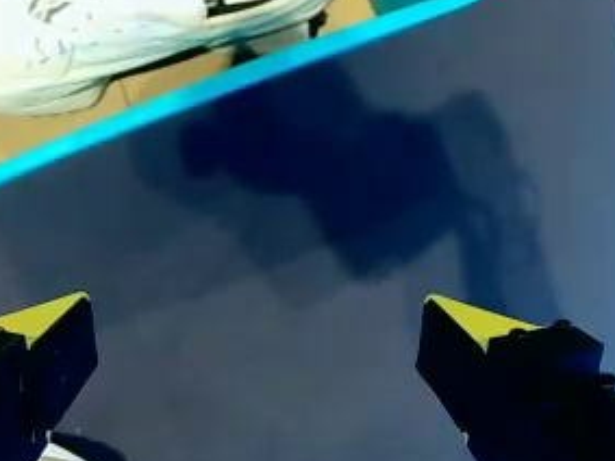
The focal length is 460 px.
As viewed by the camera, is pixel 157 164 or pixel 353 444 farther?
pixel 353 444

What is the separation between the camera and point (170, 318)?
37.3 centimetres

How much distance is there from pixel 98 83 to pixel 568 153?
444 millimetres

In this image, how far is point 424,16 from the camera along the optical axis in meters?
0.21

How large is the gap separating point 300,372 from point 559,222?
0.999 feet

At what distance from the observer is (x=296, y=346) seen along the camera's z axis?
40.5cm

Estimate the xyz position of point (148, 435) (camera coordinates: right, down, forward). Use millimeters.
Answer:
(-147, 210, 403)

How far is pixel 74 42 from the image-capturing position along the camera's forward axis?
215mm

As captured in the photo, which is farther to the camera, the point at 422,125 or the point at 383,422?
the point at 383,422

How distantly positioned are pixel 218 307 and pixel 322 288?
90 mm

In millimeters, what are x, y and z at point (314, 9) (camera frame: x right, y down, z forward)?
(6, -134, 258)

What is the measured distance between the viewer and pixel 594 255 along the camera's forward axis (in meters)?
0.47

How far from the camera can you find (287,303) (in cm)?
39.2

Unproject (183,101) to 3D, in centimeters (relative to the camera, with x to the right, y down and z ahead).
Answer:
(-5.7, -5.8, 19.8)

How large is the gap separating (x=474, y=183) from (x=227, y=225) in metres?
0.23

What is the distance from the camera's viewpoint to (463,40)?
0.36 m

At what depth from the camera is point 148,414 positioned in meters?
0.40

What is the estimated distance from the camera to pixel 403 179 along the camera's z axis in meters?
0.39

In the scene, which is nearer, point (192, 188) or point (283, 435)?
point (192, 188)

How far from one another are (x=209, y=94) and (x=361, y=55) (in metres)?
0.19

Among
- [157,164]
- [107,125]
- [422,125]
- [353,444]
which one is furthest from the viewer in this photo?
[353,444]

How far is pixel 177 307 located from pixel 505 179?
1.047ft

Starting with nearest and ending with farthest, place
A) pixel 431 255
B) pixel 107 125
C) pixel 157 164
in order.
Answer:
pixel 107 125 < pixel 157 164 < pixel 431 255
